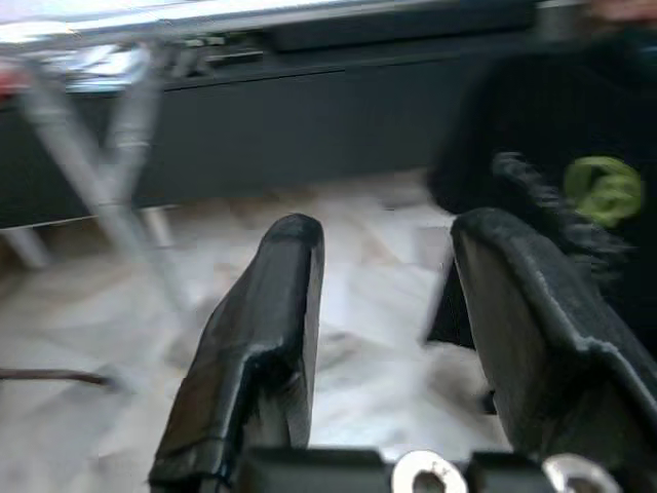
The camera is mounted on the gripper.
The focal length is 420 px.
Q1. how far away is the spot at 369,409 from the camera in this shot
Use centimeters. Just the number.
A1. 89.0

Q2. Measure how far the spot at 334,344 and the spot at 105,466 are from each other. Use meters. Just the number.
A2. 0.547

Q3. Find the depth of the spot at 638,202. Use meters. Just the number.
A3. 0.428

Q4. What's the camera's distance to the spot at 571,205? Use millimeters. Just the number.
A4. 473

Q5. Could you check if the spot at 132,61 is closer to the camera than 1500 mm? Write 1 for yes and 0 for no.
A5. 1

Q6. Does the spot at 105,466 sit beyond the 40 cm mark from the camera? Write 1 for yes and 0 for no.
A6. 1

